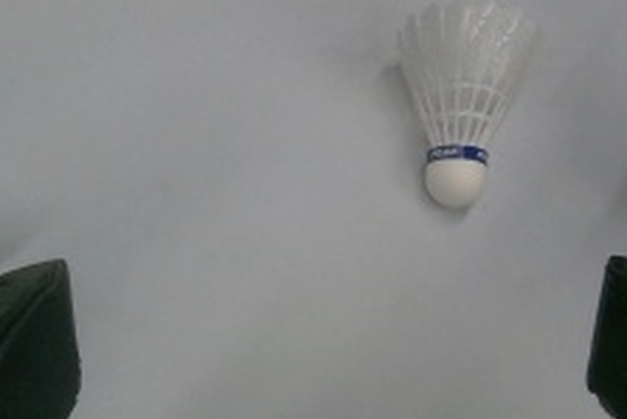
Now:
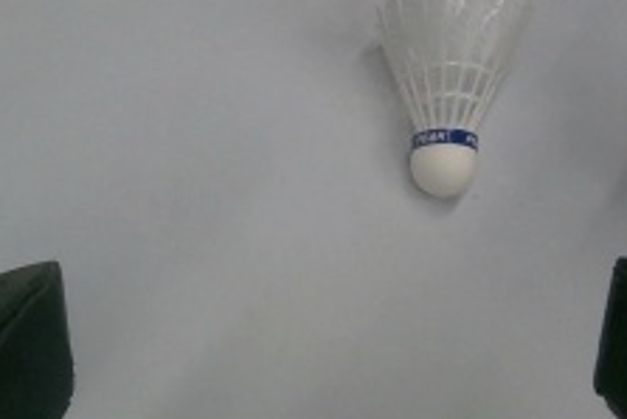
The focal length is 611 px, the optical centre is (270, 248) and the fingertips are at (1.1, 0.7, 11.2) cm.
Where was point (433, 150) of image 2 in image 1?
[446, 164]
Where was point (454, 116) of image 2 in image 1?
[466, 134]
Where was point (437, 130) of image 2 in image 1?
[450, 146]
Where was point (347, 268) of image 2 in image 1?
[364, 271]
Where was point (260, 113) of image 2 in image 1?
[287, 127]
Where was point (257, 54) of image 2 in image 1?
[285, 71]
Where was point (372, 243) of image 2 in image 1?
[388, 248]
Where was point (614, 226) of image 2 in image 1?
[612, 234]
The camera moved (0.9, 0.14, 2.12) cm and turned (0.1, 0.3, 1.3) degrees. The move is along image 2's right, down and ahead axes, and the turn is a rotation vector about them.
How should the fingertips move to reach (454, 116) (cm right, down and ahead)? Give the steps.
In image 1: (466, 134)
Lens distortion: small
With the camera's turn undone = (466, 134) rotated by (-0.1, -0.3, -1.3) degrees = (460, 131)
Disparity in y = 131 - 116 = 15 px
Pixels from centre = 131 - 248 = -117 px
Depth = (focal length * move down - pixels from centre * move ahead) / disparity = (611 * 0.14 - (-117) * 2.12) / 15 = (85.54 - (-248.04)) / 15 = 333.58 / 15 = 22.2 cm
Right of the camera = (x - centre x) * depth / focal length = (454 - 270) * 22.2 / 611 = 6.7 cm
Down from the camera = (y - centre y) * depth / focal length = (116 - 248) * 22.2 / 611 = -4.8 cm
From the fingertips = (right, down, depth) - fingertips = (6.7, -4.8, 22.2) - (1.1, 0.7, 11.2) = (5.6, -5.5, 11.0) cm
Between the fingers? no
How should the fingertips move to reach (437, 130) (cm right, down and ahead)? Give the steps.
In image 1: (450, 146)
Lens distortion: small
With the camera's turn undone = (450, 146) rotated by (-0.1, -0.3, -1.3) degrees = (444, 143)
Disparity in y = 143 - 130 = 13 px
Pixels from centre = 143 - 248 = -105 px
Depth = (focal length * move down - pixels from centre * move ahead) / disparity = (611 * 0.14 - (-105) * 2.12) / 13 = (85.54 - (-222.6)) / 13 = 308.14 / 13 = 23.7 cm
Right of the camera = (x - centre x) * depth / focal length = (437 - 270) * 23.7 / 611 = 6.5 cm
Down from the camera = (y - centre y) * depth / focal length = (130 - 248) * 23.7 / 611 = -4.6 cm
From the fingertips = (right, down, depth) - fingertips = (6.5, -4.6, 23.7) - (1.1, 0.7, 11.2) = (5.4, -5.3, 12.5) cm
Between the fingers? no
